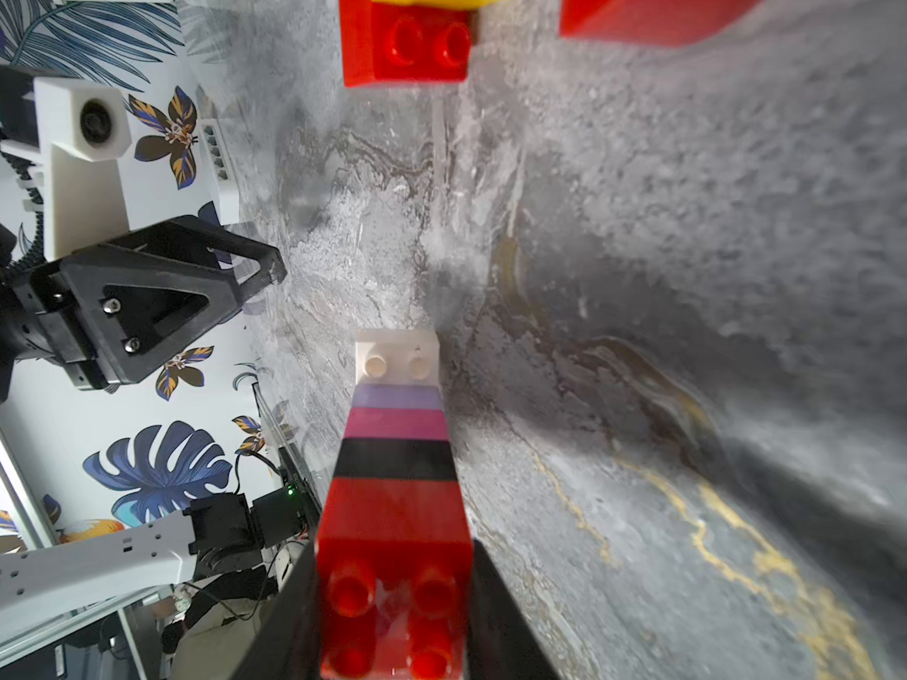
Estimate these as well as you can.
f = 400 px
Find: distance between gripper tips and the red lego brick located at column 404, row 45. Answer in a sentence. The Euclidean distance from the gripper fingertips to the red lego brick located at column 404, row 45 is 12.1 centimeters.
